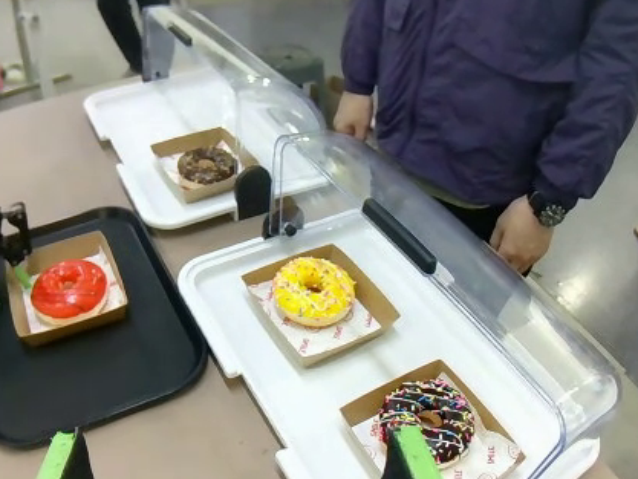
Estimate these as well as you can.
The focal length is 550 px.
farther one between the spot at pixel 357,222 and the spot at pixel 543,57: The spot at pixel 357,222
3D dist the spot at pixel 392,346 to the spot at pixel 609,234: 1799 mm
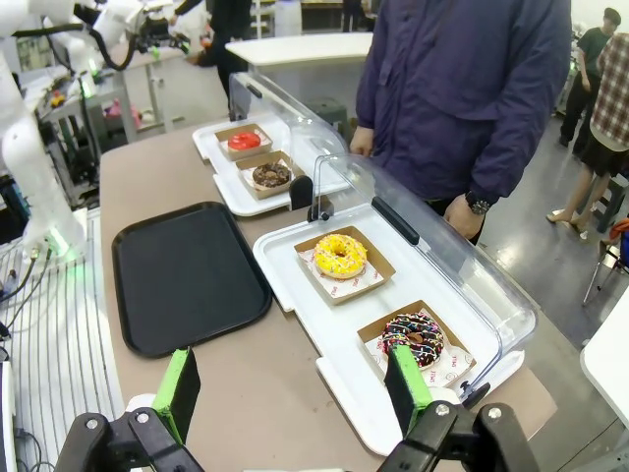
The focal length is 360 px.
farther one between the spot at pixel 180,107 and the spot at pixel 538,386: The spot at pixel 180,107
3D dist the spot at pixel 67,399 to the spot at pixel 180,107: 2553 mm
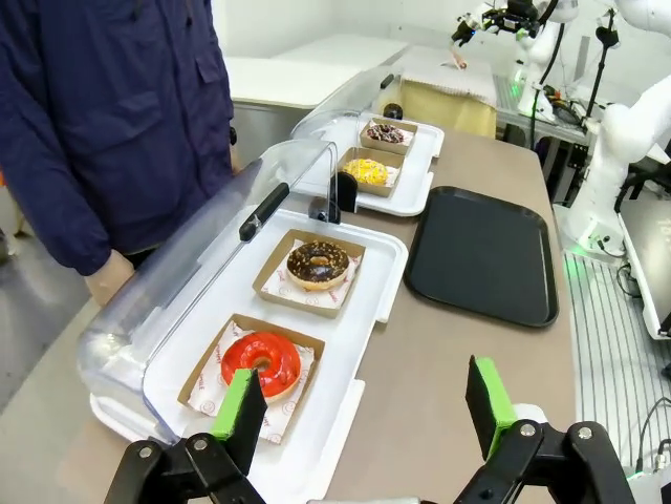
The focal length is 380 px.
farther one between the spot at pixel 566,153 and the spot at pixel 38,309: The spot at pixel 566,153
3D dist the spot at pixel 590,69 to the spot at pixel 589,256: 2077 mm
